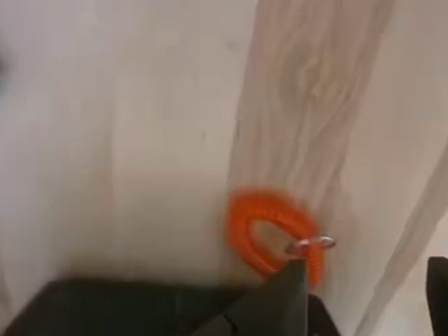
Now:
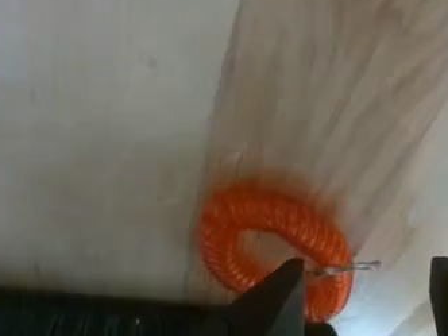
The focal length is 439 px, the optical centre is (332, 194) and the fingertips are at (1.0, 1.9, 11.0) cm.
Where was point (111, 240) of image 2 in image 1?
[174, 239]
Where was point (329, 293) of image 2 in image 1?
[310, 259]
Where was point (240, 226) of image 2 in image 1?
[250, 219]
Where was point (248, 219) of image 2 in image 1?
[254, 214]
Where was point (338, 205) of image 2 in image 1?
[306, 203]
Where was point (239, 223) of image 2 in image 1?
[249, 217]
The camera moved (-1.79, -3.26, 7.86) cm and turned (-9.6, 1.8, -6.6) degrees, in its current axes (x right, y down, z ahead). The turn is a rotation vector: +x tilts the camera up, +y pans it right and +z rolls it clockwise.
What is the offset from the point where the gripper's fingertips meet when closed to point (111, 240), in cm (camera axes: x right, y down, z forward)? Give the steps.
In image 1: (174, 239)
Lens distortion: small
With the camera's turn undone = (174, 239) rotated by (9.6, -1.8, 6.6) degrees = (158, 146)
Disparity in y = 146 - 240 = -94 px
Pixels from centre = 146 - 194 = -48 px
Depth = (focal length × move down - pixels from centre × move ahead) / disparity = (439 × (-3.26) - (-48) × 7.86) / (-94) = (-1431.14 - (-377.28)) / (-94) = -1053.86 / (-94) = 11.2 cm
Right of the camera = (x - centre x) × depth / focal length = (111 - 332) × 11.2 / 439 = -5.6 cm
Down from the camera = (y - centre y) × depth / focal length = (240 - 194) × 11.2 / 439 = 1.2 cm
From the fingertips = (right, down, depth) - fingertips = (-5.6, 1.2, 11.2) - (1.0, 1.9, 11.0) = (-6.6, -0.7, 0.2) cm
Between the fingers? no
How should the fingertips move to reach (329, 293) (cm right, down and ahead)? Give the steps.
In image 1: (310, 259)
Lens distortion: small
With the camera's turn undone = (310, 259) rotated by (9.6, -1.8, 6.6) degrees = (293, 181)
Disparity in y = 181 - 293 = -112 px
Pixels from centre = 181 - 194 = -13 px
Depth = (focal length × move down - pixels from centre × move ahead) / disparity = (439 × (-3.26) - (-13) × 7.86) / (-112) = (-1431.14 - (-102.18)) / (-112) = -1328.96 / (-112) = 11.9 cm
Right of the camera = (x - centre x) × depth / focal length = (329 - 332) × 11.9 / 439 = -0.1 cm
Down from the camera = (y - centre y) × depth / focal length = (293 - 194) × 11.9 / 439 = 2.7 cm
From the fingertips = (right, down, depth) - fingertips = (-0.1, 2.7, 11.9) - (1.0, 1.9, 11.0) = (-1.1, 0.8, 0.9) cm
Between the fingers? maybe
